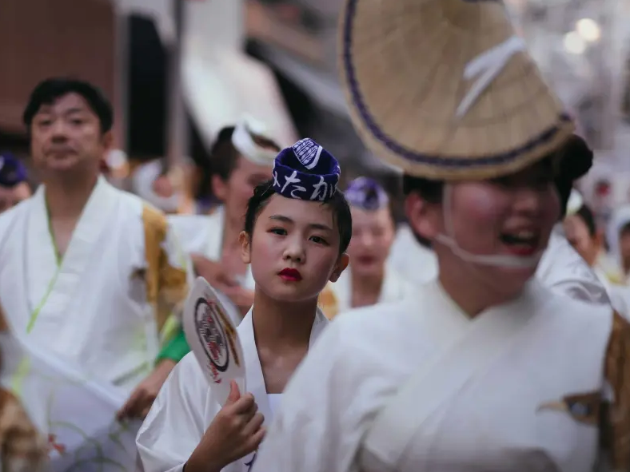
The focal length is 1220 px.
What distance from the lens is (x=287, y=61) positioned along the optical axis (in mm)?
22866

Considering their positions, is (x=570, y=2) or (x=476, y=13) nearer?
(x=476, y=13)

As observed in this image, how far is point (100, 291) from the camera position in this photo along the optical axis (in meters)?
4.52

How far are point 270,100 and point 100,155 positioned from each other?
1580 cm

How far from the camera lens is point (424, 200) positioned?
253cm

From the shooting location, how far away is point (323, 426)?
2435mm

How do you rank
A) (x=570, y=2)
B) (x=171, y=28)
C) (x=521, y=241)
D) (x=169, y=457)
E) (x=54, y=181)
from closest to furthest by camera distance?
(x=521, y=241) → (x=169, y=457) → (x=54, y=181) → (x=171, y=28) → (x=570, y=2)

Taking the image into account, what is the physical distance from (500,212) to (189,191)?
8.48 meters

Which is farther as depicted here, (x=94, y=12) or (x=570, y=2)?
(x=570, y=2)

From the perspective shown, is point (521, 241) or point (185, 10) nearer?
point (521, 241)

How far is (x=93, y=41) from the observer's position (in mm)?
14272

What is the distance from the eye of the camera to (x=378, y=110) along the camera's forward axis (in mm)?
2455

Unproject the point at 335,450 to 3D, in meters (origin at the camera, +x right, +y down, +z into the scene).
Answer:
(0.04, 0.43, 2.44)

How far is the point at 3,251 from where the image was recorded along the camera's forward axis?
4592 millimetres

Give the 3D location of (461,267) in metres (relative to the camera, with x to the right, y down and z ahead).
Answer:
(0.30, 0.06, 2.47)

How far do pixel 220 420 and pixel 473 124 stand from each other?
960mm

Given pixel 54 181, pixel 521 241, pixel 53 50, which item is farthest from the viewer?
pixel 53 50

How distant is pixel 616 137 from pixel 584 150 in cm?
1964

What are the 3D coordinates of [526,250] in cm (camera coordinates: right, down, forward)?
(42, 3, 240)

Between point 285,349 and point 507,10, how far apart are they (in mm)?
1134

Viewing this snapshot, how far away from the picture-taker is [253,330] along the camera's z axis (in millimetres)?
3235

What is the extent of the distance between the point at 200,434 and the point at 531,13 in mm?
18564

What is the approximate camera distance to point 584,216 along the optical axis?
648 cm
